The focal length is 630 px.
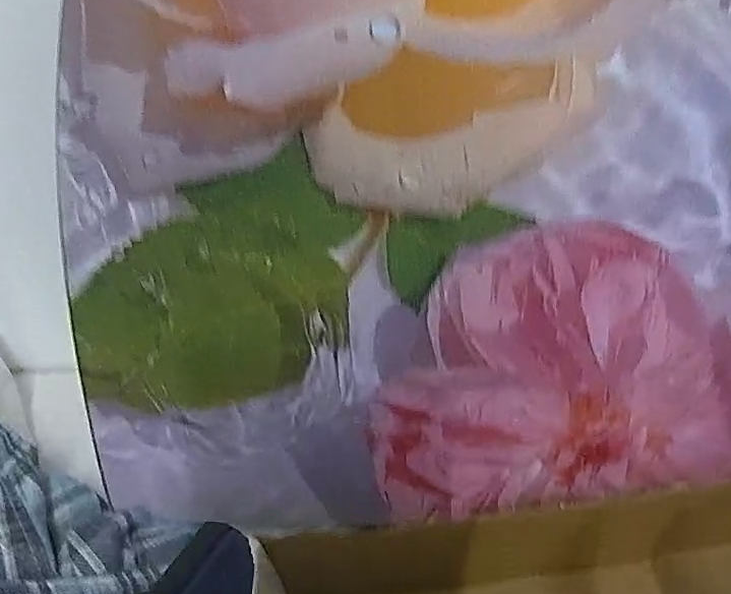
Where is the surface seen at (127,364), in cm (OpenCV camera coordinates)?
(-8.6, 2.2, 21.1)

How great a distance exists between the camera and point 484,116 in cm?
18.5

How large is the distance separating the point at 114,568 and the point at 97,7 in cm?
18.2

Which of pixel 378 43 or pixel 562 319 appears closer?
pixel 378 43

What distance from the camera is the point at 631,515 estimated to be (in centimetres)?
18.5

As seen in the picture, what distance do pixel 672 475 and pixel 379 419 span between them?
122mm

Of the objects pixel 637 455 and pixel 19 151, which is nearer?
pixel 637 455

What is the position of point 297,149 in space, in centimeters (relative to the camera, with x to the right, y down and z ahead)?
(-2.2, -4.5, 18.9)

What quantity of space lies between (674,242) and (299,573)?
0.552ft

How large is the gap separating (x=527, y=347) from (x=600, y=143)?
7.3cm

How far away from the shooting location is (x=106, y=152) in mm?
190

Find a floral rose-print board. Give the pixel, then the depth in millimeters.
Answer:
(472, 118), 185 millimeters

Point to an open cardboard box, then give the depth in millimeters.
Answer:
(612, 535), 189 millimeters

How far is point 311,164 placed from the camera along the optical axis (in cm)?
19.1

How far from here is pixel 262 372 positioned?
0.693ft

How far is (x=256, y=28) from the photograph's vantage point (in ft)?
0.584

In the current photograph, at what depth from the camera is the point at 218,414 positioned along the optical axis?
0.217 meters

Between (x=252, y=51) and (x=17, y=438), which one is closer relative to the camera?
(x=252, y=51)

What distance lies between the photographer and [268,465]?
0.731 feet
